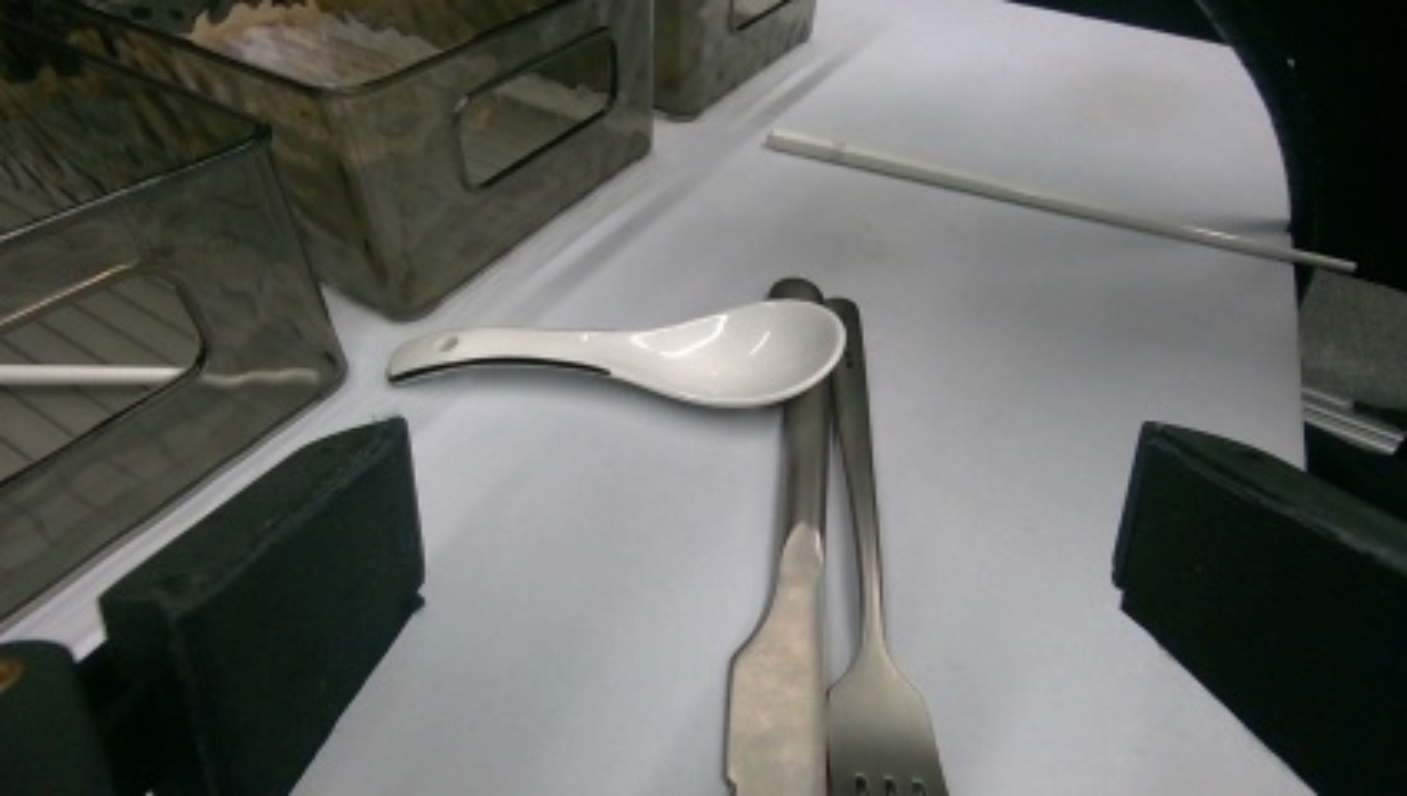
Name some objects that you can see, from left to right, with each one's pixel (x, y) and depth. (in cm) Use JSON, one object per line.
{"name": "white chopstick", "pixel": [137, 379], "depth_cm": 20.7}
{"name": "transparent gray plastic bin", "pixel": [164, 313], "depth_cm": 22.8}
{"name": "transparent gray plastic bin", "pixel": [419, 144], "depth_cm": 20.5}
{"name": "transparent gray plastic bin", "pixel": [705, 51], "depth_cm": 32.7}
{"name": "white spoon", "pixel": [761, 353], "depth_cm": 23.2}
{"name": "silver knife", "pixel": [778, 684], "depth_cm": 15.8}
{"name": "silver fork", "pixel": [881, 737], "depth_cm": 15.0}

